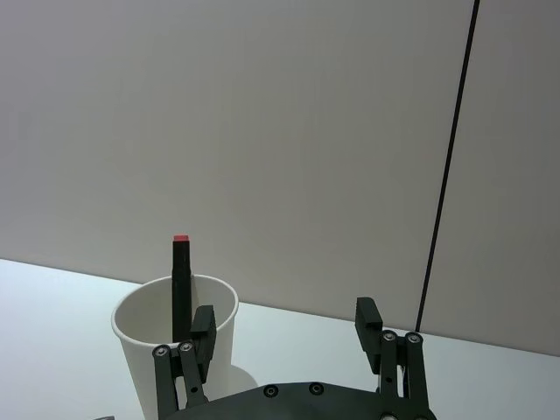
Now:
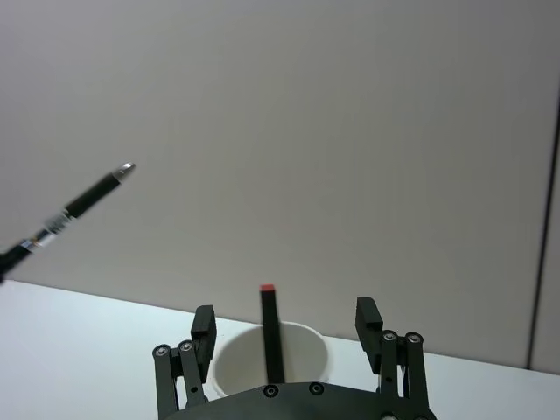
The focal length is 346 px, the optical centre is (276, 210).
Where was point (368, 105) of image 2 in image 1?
[301, 72]
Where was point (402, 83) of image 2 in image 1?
[334, 54]
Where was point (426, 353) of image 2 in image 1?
[336, 317]
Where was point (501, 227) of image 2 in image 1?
[408, 199]
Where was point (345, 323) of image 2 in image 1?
[264, 288]
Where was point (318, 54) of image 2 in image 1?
[257, 14]
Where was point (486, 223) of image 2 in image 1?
[396, 195]
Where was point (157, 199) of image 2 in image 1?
[78, 152]
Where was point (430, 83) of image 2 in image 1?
[358, 57]
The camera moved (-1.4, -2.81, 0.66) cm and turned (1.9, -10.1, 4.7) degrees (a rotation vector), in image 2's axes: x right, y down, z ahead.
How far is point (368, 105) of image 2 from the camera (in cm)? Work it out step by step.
Match in image 1: (301, 72)
Lens distortion: small
With the camera's turn undone = (301, 72) rotated by (-1.9, 10.1, -4.7) degrees = (352, 78)
Disparity in y = 78 - 105 = -27 px
Pixels from centre = 78 - 210 = -132 px
Depth = (focal length × move down - pixels from centre × move ahead) / disparity = (346 × (-2.81) - (-132) × 0.66) / (-27) = (-972.26 - (-87.12)) / (-27) = -885.14 / (-27) = 32.8 cm
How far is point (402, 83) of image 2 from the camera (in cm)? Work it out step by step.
Match in image 1: (334, 54)
Lens distortion: small
With the camera's turn undone = (334, 54) rotated by (-1.9, 10.1, -4.7) degrees = (385, 54)
Disparity in y = 54 - 83 = -29 px
Pixels from centre = 54 - 210 = -156 px
Depth = (focal length × move down - pixels from centre × move ahead) / disparity = (346 × (-2.81) - (-156) × 0.66) / (-29) = (-972.26 - (-102.96)) / (-29) = -869.3 / (-29) = 30.0 cm
